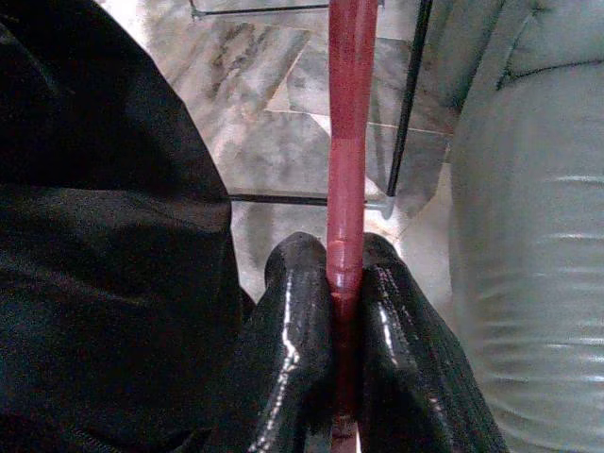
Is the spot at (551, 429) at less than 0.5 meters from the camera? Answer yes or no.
yes

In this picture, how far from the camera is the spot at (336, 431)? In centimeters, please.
7.2 centimeters

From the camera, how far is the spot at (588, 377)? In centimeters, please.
33.4 centimeters

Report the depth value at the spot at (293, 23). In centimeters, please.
106.5 centimeters

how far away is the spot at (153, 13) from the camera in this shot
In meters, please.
1.142 meters

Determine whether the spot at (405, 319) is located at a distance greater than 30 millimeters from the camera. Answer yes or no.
yes

